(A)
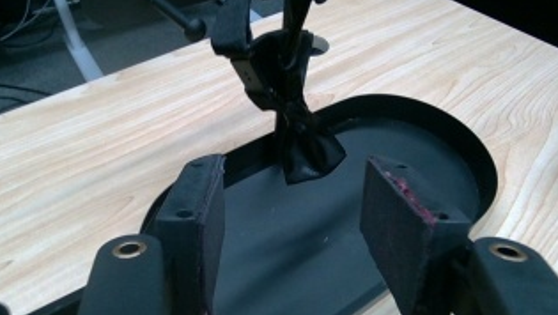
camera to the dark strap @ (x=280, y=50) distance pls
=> 21.7 centimeters
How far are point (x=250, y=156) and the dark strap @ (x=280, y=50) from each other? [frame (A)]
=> 12.8 centimeters
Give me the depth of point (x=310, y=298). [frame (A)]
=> 26.4 centimeters
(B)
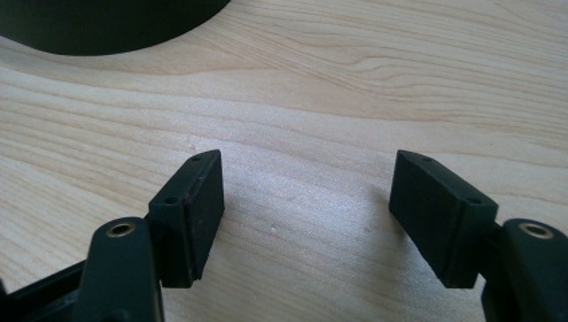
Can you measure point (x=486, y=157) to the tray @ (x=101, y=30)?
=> 17.6 centimeters
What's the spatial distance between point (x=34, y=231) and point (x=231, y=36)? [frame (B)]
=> 11.8 centimeters
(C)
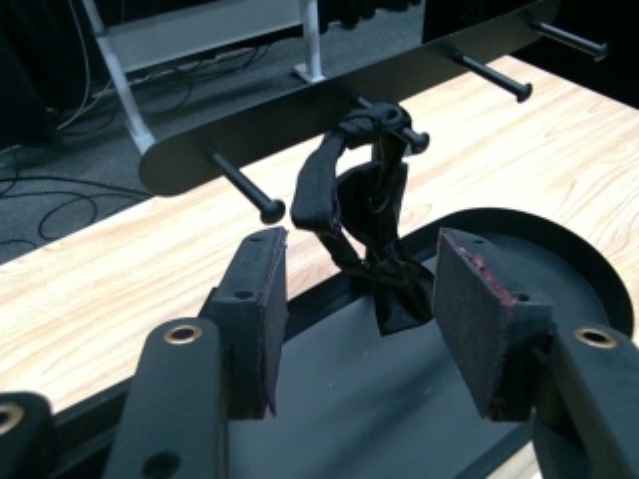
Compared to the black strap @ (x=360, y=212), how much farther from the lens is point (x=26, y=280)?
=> 14.5 centimeters
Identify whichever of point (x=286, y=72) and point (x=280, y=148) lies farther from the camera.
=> point (x=286, y=72)
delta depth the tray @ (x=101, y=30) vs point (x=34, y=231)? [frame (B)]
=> 3.0 centimeters
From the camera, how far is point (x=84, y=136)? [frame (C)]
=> 162.7 centimeters
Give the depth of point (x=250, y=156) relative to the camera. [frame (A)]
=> 32.8 centimeters
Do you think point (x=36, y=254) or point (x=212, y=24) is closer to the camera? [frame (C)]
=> point (x=36, y=254)
